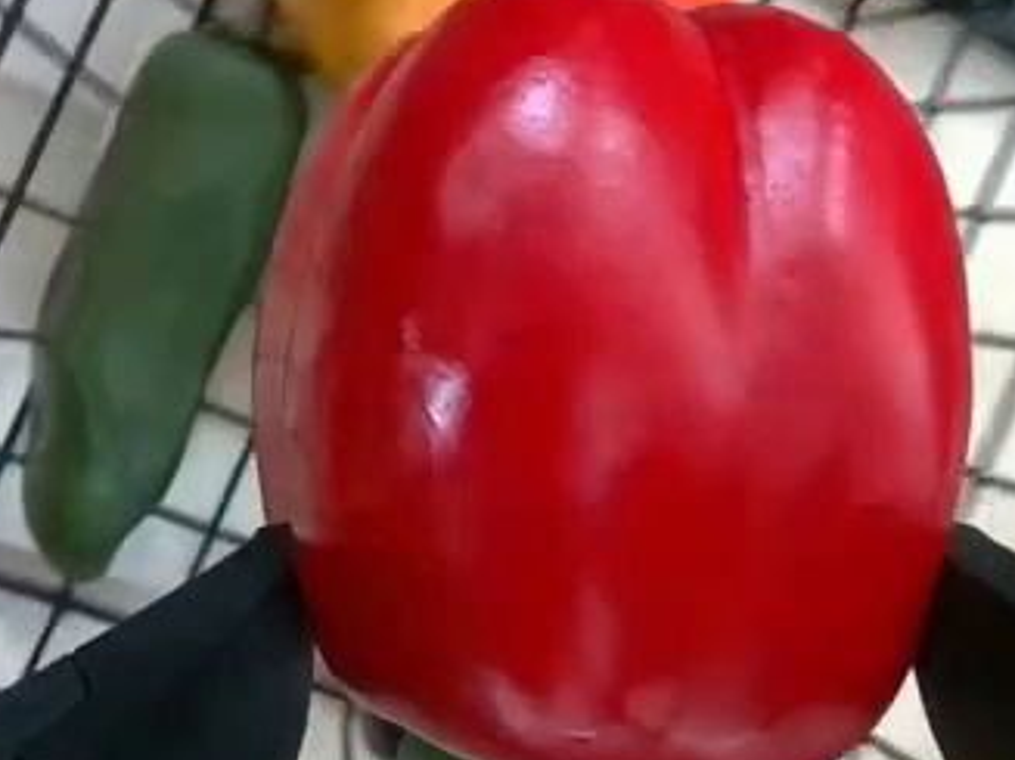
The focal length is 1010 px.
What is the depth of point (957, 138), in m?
0.30
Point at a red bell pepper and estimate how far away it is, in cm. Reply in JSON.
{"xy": [619, 389], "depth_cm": 8.4}
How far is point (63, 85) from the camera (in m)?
0.23
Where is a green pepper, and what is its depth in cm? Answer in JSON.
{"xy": [144, 293], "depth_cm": 21.3}
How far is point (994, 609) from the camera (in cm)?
9.4
